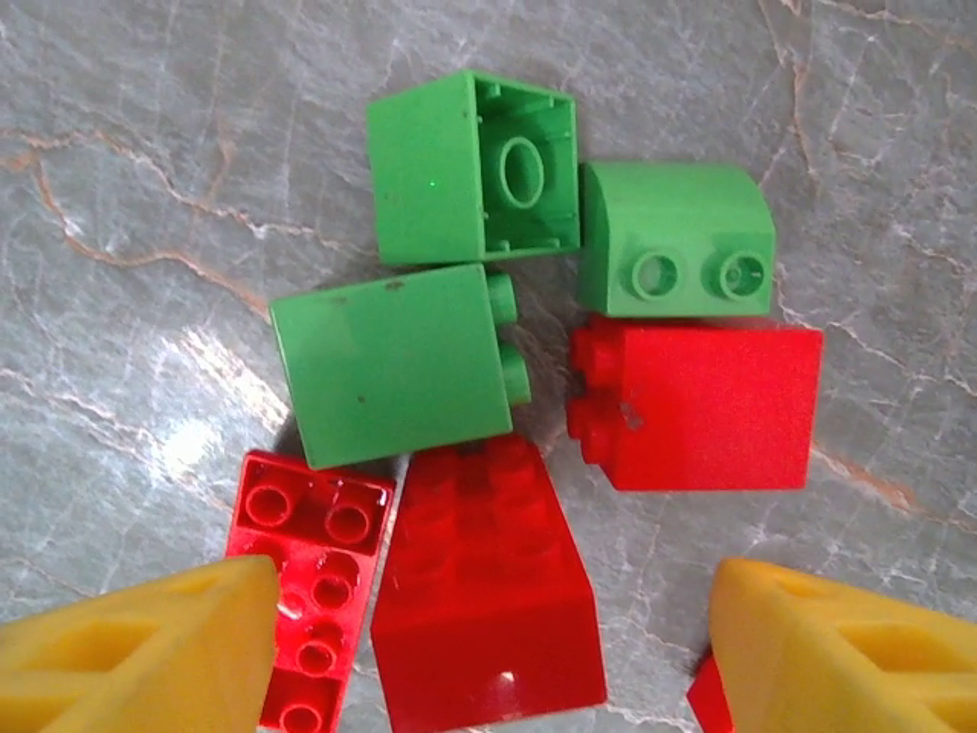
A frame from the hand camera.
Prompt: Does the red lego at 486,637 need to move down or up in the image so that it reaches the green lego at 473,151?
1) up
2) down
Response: 1

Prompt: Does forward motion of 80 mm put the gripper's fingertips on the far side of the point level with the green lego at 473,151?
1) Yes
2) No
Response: 1

